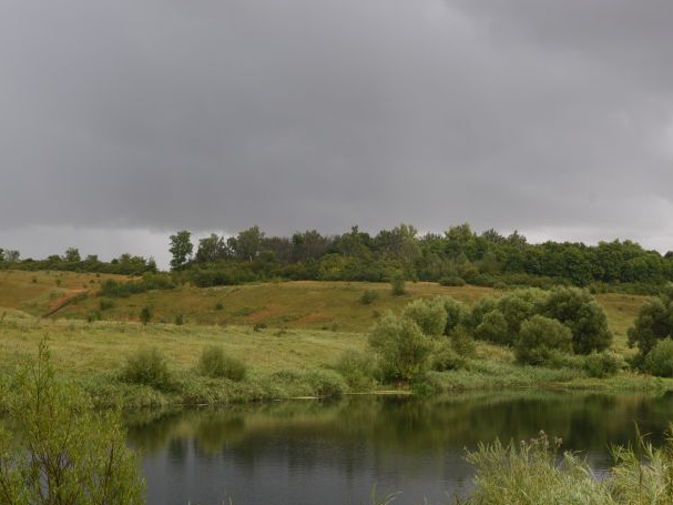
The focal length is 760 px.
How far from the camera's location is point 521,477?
10.9 metres

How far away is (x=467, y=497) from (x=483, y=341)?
5105 centimetres

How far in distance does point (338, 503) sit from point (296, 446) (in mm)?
8205

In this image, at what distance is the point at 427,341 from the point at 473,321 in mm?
18959

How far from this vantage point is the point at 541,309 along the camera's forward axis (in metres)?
62.4

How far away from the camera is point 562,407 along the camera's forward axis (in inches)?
1503

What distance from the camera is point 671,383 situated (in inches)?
2067

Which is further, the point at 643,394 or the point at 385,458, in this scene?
the point at 643,394

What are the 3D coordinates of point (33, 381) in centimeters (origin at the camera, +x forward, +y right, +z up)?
(913, -359, -156)

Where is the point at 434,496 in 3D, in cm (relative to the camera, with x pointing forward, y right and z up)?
(1647, 218, -547)

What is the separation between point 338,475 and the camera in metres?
19.1

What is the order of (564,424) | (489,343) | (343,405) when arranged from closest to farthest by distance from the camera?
(564,424)
(343,405)
(489,343)

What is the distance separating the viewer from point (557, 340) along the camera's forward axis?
57919 mm

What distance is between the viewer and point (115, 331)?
1944 inches

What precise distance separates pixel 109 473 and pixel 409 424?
2284cm

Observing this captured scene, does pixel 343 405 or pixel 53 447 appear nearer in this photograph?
pixel 53 447

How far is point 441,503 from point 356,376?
28323 millimetres

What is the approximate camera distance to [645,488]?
24.3 ft

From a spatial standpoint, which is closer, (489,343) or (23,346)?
(23,346)

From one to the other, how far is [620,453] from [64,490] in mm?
7481

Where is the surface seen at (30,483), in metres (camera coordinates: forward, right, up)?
(8.43, -3.40, -2.59)

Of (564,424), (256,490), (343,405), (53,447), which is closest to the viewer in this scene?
(53,447)

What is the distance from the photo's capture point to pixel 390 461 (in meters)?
21.4
